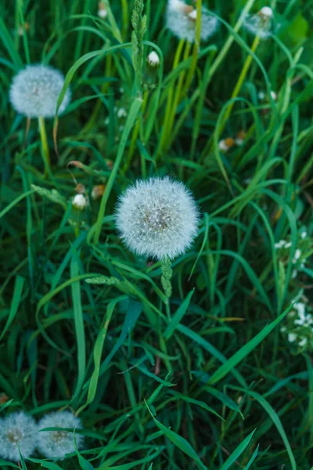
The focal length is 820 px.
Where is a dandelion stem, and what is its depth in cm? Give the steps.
Location: (134, 135)
Edges: (124, 174), (147, 92)
Span in pixels = √((147 − 124)² + (174 − 92)²) = 85 px
Real span ≈ 5.7 cm
Depth = focal length × real span ÷ span in pixels = 820 × 5.7 ÷ 85 = 55.0 cm
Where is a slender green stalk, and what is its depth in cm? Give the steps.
Location: (170, 96)
Edges: (157, 155), (181, 39)
Span in pixels = √((181 − 157)² + (155 − 39)²) = 118 px
Real span ≈ 8.2 cm
Depth = focal length × real span ÷ span in pixels = 820 × 8.2 ÷ 118 = 57.0 cm
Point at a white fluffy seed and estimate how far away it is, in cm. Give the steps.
Location: (157, 218)
Edges: (118, 204), (196, 232)
Span in pixels = √((196 − 118)² + (232 − 204)²) = 83 px
Real span ≈ 4.6 cm
Depth = focal length × real span ÷ span in pixels = 820 × 4.6 ÷ 83 = 45.4 cm
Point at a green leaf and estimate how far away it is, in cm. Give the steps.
Location: (78, 325)
Edges: (75, 253), (77, 397)
Span in pixels = √((77 − 75)² + (397 − 253)²) = 144 px
Real span ≈ 8.8 cm
Depth = focal length × real span ÷ span in pixels = 820 × 8.8 ÷ 144 = 50.1 cm
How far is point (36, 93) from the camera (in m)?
0.56
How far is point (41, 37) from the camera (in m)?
0.70
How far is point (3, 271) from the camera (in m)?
0.60
